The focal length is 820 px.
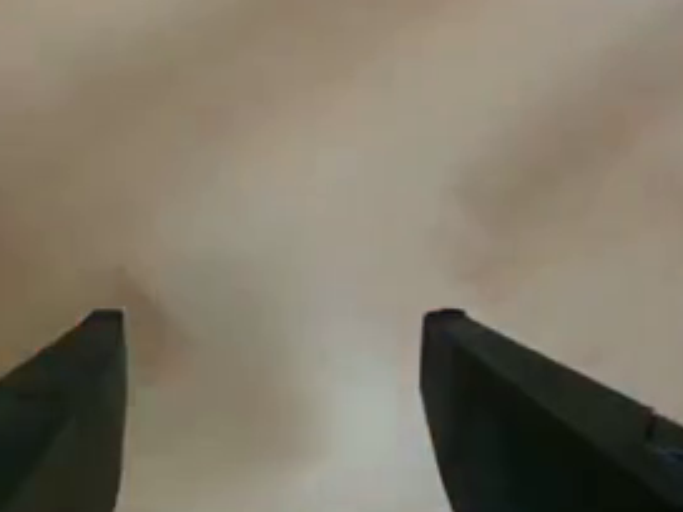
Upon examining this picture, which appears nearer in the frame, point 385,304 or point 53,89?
point 53,89

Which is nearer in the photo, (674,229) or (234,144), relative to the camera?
(234,144)

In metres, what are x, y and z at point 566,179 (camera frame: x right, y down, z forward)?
(0.070, -0.025, 0.276)

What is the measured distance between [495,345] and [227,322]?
157 millimetres

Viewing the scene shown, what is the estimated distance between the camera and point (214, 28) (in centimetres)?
25.1

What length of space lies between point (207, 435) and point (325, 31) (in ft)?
0.430

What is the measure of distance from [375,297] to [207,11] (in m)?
0.104

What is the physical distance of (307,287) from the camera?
0.252 m

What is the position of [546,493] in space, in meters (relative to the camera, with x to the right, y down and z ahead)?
(0.018, 0.022, 0.080)

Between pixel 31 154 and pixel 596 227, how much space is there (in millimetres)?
180

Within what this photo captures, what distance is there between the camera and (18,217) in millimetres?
232

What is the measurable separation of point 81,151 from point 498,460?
184mm

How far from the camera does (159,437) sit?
0.780 ft

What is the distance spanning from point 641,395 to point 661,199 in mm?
63

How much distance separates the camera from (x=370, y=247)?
258 millimetres

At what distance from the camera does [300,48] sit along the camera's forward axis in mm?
257

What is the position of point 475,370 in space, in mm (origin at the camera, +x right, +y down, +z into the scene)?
(14, 12, 92)

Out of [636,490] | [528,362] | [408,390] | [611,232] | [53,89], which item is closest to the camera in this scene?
[636,490]

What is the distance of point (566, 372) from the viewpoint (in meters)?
0.091

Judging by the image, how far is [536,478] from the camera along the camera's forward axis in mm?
82

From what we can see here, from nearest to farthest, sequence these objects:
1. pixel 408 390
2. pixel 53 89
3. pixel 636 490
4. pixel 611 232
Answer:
pixel 636 490, pixel 53 89, pixel 408 390, pixel 611 232

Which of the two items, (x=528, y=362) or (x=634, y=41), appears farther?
(x=634, y=41)

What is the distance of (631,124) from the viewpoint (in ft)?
0.928
